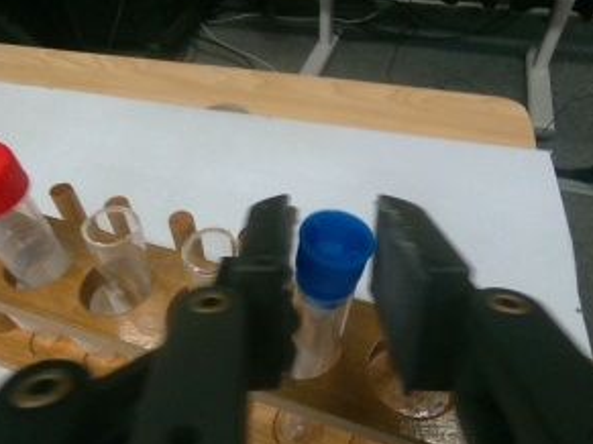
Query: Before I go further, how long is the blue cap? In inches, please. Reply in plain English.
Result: About 0.7 in, I think.
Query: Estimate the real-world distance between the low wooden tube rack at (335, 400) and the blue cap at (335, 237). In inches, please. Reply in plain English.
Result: Approximately 1.7 in.
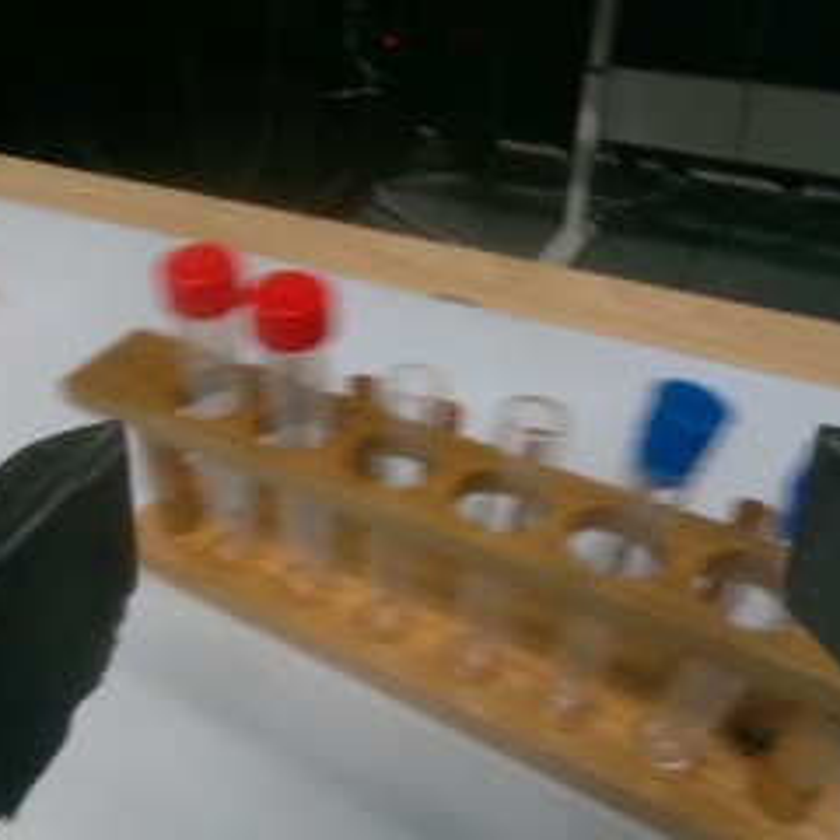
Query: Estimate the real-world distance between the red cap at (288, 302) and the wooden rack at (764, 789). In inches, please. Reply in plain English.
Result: Approximately 7.0 in.
